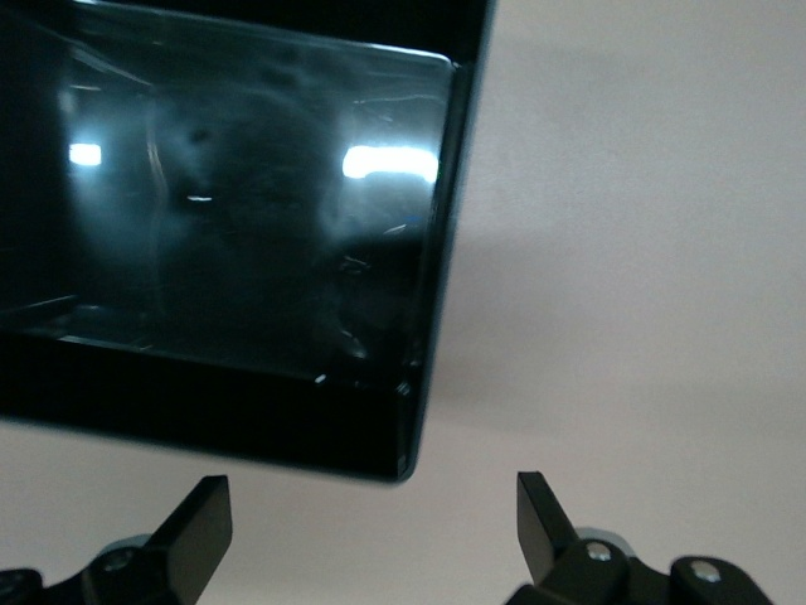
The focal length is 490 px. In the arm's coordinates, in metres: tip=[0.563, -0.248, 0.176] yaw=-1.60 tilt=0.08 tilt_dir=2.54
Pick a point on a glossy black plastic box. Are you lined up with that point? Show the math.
Glossy black plastic box: at (231, 173)
Going straight down, the gripper lands at: (399, 343)
Error right in the picture ≈ -0.109 m
Error up in the picture ≈ 0.118 m
Picture right, in the arm's axes = (cos(yaw), sin(yaw)) = (cos(-1.60), sin(-1.60)) = (-0.029, -1.000)
Picture up, in the arm's axes = (-sin(yaw), cos(yaw)) = (1.000, -0.029)
Move = error right × picture right + error up × picture up = -0.109 × (-0.029, -1.000) + 0.118 × (1.000, -0.029) = (0.121, 0.106) m
Target = tip + move = (0.563, -0.248) + (0.121, 0.106) = (0.684, -0.142) m
Length of the move = √(0.121² + 0.106²) = 0.161 m
Lined up (within 0.02 m)? 0.161 ≥ 0.02, so no
